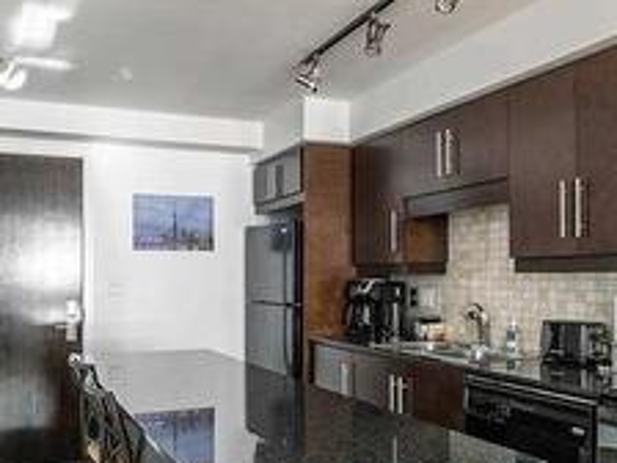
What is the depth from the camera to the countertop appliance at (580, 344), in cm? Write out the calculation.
Opposite edges: (540, 343), (611, 343)
True size across the view ≈ 30.3 cm
Size in the image = 611 - 540 = 71 px
Focal length ≈ 650 px
Distance = focal length * true size / size in the image = 650 * 30.3 / 71 = 277.4 cm
